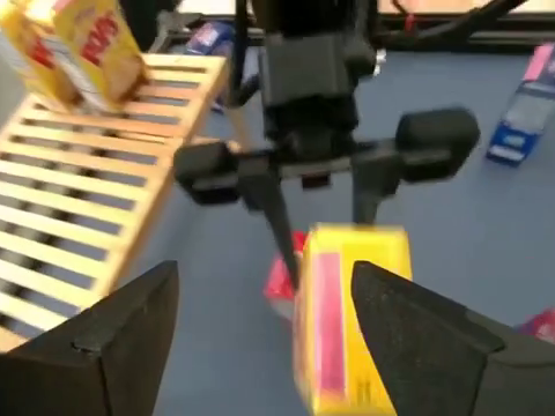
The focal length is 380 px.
### I need to line up with the yellow cereal box located at (83, 29). How far sideways, in cm? Tell me briefly.
Best guess: 15.5 cm left.

### Quick one: depth of the yellow cereal box located at (83, 29), in cm? Answer in a sentence.
The depth is 36.0 cm.

